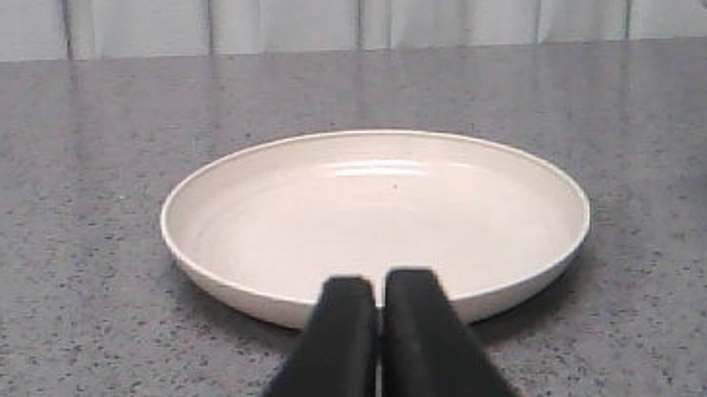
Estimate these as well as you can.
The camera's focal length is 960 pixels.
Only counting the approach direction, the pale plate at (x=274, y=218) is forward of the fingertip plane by 31.7cm.
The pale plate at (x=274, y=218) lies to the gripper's left.
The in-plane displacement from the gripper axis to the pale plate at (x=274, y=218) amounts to 4.4cm to the left and 15.7cm down.
